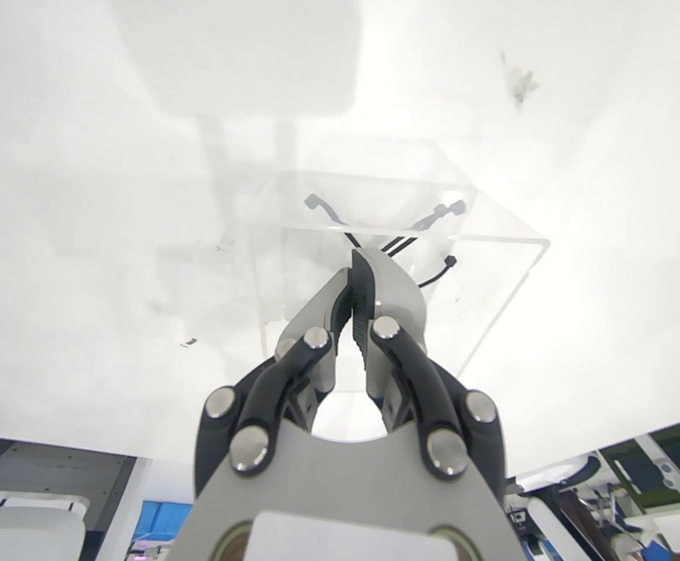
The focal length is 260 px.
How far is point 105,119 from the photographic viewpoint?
0.088 metres

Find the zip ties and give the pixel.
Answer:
(329, 211)

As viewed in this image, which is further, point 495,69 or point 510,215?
point 510,215

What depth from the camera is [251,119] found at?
0.295 feet

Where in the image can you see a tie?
(422, 225)

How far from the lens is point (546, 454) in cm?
35.1

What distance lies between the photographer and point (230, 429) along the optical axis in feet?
0.226

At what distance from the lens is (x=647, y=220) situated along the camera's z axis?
0.125m

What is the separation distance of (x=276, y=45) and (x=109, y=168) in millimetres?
76

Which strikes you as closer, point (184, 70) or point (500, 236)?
point (184, 70)

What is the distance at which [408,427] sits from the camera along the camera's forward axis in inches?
2.51

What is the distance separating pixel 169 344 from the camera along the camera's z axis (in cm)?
16.7

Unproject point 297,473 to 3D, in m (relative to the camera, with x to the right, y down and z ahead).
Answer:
(-0.009, 0.040, 0.057)

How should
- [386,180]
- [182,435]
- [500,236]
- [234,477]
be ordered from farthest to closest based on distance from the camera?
[182,435] → [500,236] → [386,180] → [234,477]

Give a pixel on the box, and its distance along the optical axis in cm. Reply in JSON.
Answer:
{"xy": [503, 237], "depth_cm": 12.7}

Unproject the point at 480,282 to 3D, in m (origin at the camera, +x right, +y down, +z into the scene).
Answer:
(0.082, 0.001, 0.147)

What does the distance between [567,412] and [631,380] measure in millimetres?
67

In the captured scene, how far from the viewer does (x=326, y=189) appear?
0.107 meters

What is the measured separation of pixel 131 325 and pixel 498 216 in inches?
8.08

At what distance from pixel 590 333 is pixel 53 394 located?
0.384 meters
